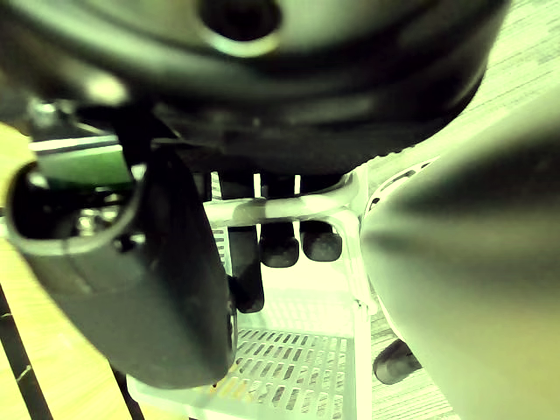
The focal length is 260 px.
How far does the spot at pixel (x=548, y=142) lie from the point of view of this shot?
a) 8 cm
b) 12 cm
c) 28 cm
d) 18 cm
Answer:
a)
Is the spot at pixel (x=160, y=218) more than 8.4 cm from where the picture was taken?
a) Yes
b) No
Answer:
b)
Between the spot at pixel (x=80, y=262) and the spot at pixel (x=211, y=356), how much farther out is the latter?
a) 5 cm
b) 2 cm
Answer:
a)
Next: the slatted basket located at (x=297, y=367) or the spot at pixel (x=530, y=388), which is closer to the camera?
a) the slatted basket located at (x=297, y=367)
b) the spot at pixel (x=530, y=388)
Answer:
b)
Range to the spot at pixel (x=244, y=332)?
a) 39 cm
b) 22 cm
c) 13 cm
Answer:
a)
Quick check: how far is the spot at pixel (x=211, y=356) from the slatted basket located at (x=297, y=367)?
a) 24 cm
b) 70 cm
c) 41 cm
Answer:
a)
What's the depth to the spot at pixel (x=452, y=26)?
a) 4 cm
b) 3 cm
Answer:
a)
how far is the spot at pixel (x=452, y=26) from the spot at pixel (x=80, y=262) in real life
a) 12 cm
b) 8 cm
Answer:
b)
